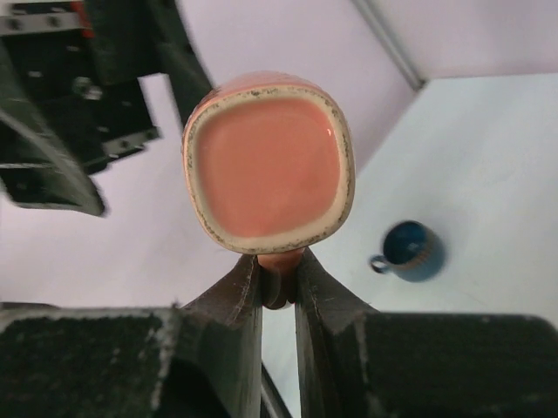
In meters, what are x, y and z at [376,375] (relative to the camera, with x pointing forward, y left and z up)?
(0.031, -0.009, -0.015)

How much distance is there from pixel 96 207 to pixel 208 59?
1.841 ft

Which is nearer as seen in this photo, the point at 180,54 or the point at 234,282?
the point at 234,282

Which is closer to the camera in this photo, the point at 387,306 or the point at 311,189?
the point at 311,189

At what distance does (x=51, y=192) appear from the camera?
17.2 cm

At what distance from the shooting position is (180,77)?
0.220 m

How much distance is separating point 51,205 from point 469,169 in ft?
1.886

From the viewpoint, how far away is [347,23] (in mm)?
717

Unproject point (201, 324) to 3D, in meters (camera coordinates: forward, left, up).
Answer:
(0.040, 0.010, -0.013)

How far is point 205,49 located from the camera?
24.60 inches

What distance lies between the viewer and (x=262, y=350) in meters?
0.666

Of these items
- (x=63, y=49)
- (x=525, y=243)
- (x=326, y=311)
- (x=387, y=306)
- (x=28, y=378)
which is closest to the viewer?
(x=28, y=378)

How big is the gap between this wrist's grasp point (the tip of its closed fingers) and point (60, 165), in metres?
0.106

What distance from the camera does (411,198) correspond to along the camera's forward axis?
2.003 feet

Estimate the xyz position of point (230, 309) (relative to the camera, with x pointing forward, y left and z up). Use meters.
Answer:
(0.077, 0.012, -0.022)

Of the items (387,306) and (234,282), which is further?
(387,306)

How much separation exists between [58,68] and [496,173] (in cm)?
55.7

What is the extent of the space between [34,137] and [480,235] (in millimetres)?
515

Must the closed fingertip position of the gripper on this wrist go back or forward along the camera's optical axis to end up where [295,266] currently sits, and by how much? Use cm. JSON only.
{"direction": "back", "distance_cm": 3.7}

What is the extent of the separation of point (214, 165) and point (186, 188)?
24.84 inches

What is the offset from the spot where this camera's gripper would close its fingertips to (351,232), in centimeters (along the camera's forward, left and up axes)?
(52.2, -13.6, -2.4)

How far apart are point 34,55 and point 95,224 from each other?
505mm

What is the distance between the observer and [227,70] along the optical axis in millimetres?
652

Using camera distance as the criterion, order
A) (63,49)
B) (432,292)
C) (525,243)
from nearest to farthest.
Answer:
(63,49)
(525,243)
(432,292)

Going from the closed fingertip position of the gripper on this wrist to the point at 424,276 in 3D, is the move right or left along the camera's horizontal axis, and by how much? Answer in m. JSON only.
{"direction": "right", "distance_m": 0.202}

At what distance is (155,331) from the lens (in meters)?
0.033

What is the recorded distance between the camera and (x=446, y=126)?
0.646 m
